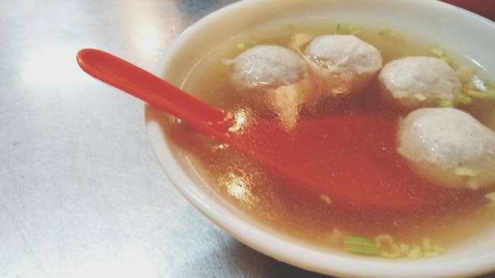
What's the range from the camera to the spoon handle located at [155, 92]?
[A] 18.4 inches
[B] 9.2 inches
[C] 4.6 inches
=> [B]
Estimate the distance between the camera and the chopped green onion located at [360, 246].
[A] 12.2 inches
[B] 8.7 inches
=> [B]
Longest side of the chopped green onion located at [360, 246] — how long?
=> 0.5 inches
